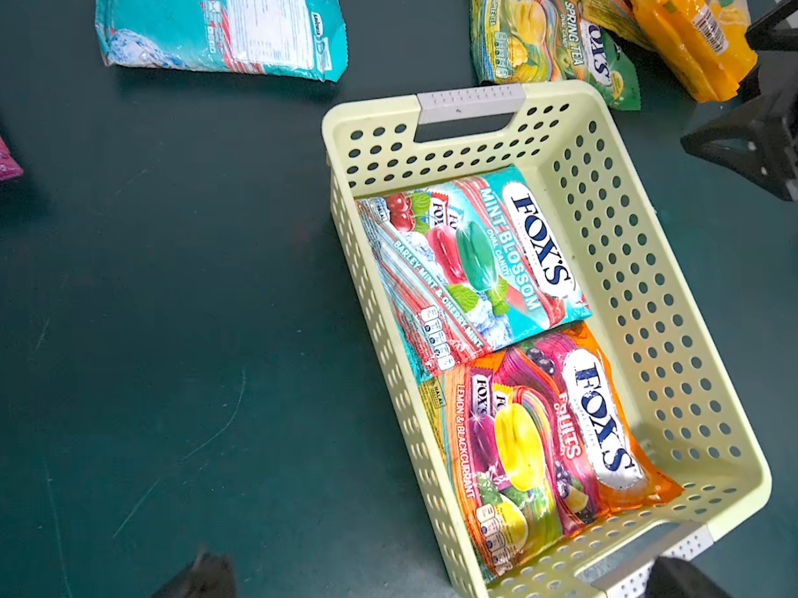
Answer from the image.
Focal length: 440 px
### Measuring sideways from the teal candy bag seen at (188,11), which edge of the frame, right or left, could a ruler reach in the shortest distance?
left

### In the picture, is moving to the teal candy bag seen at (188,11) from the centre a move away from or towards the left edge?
towards

